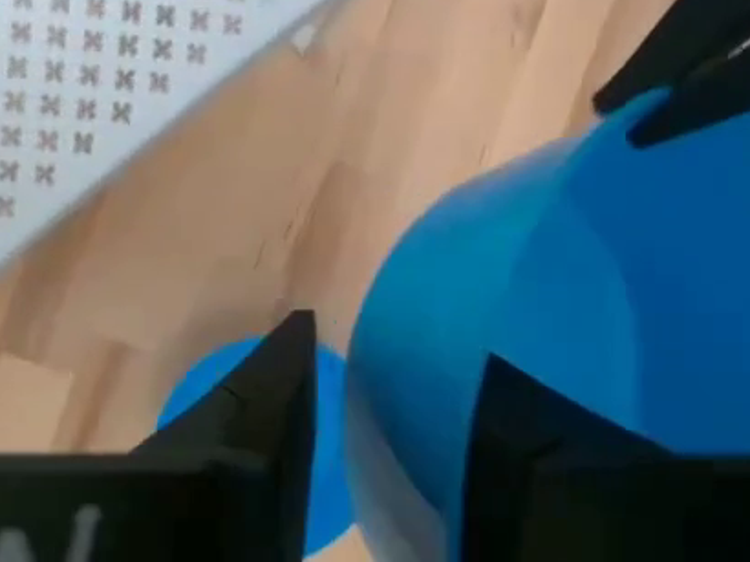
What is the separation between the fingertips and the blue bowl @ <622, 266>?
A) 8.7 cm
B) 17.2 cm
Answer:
A
